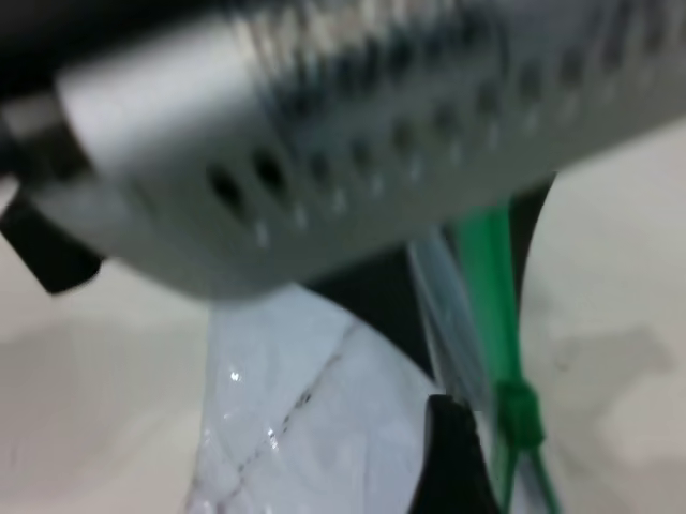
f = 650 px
What's the range from the camera to the point at (575,490)? Report lengths in inches. -> It's 10.8 in away.
How far into the scene is the point at (675,466), counting from the camera? Report lengths in inches. -> Roughly 10.5 in from the viewpoint.
Would the point at (110,351) be more than 30 in from the camera in this shot? -> no
Quick one: depth of the point at (176,468)? Report lengths in inches. -> 13.4 in, roughly.
I'm trying to figure out if the point at (221,403) or the point at (677,417) is closer to the camera. Which? -> The point at (677,417) is the nearer one.
How far is the point at (176,468) from the point at (575,490)? Report lengths in inches. -> ~7.6 in
The point at (112,273) and the point at (675,466): distance? Report lengths in inches. -> Straight line: 13.1 in.
